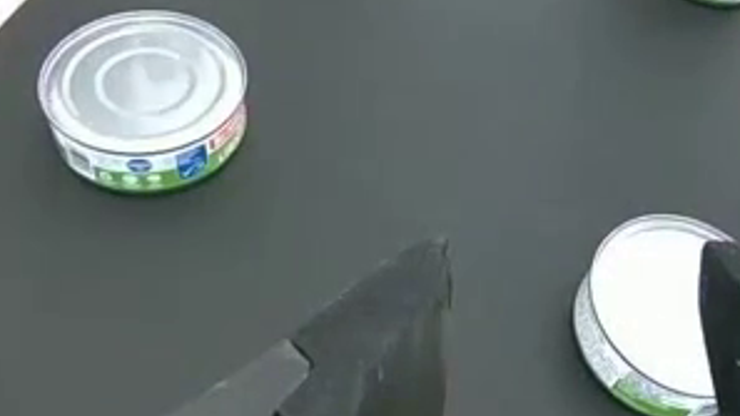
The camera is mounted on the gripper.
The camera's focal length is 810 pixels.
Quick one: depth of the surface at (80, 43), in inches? 15.0 inches.
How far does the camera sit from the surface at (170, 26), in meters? 0.392 meters.
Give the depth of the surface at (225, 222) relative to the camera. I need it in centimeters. 37.3 centimeters.
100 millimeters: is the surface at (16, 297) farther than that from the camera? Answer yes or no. Yes.
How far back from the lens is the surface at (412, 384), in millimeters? 86 millimeters.
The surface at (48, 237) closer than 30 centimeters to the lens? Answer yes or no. No.
